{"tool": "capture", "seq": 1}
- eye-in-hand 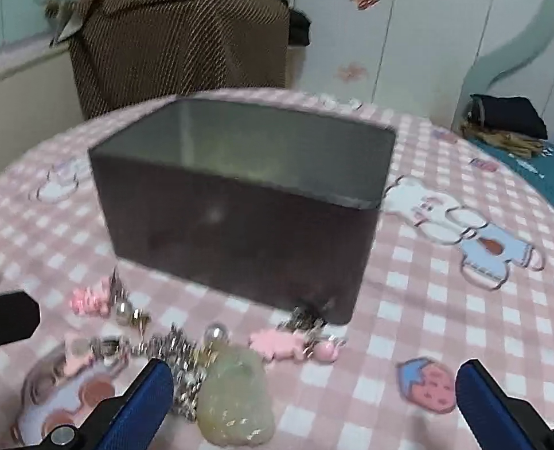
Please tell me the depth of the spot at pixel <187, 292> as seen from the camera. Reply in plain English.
That's 17.7 cm.

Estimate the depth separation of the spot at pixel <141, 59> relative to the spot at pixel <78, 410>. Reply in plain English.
Estimated 67.7 cm.

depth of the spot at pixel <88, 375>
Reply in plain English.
I'd say 13.3 cm.

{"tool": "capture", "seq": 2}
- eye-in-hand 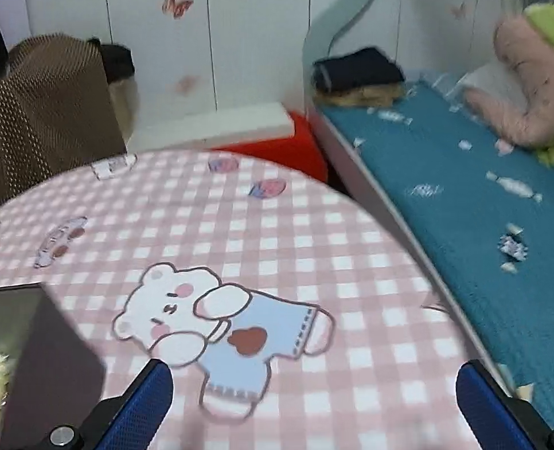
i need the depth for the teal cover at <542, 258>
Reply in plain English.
57.3 cm, roughly.

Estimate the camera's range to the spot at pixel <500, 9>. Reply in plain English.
Close to 122.4 cm.

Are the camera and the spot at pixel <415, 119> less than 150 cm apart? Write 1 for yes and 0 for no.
1

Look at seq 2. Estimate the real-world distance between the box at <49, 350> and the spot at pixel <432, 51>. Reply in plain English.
They're about 170.1 cm apart.

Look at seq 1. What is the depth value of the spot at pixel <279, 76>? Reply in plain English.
I'd say 110.5 cm.

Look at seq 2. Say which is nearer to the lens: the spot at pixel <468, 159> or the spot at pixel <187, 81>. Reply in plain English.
The spot at pixel <468, 159> is the nearer one.

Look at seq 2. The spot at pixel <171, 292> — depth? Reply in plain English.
Roughly 22.0 cm.

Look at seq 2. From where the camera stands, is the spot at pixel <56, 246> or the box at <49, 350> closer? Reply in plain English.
The box at <49, 350> is in front.

